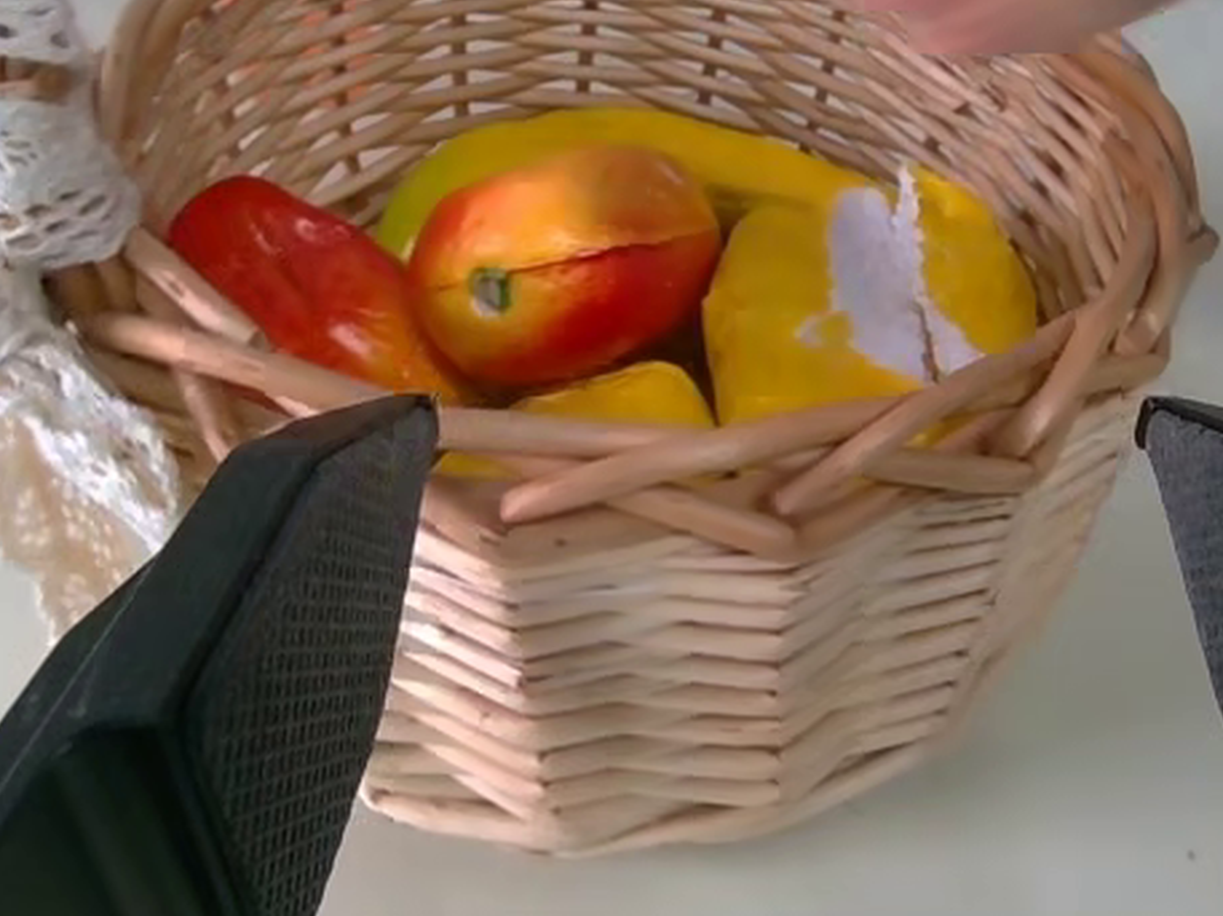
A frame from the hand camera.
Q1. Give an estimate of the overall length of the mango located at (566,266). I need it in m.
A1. 0.066 metres

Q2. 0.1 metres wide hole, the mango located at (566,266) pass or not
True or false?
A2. True

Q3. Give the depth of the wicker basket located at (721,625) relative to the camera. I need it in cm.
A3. 14.0 centimetres

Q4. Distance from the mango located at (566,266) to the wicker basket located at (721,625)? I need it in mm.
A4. 87 millimetres

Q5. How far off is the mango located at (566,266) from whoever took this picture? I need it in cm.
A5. 20.3 centimetres

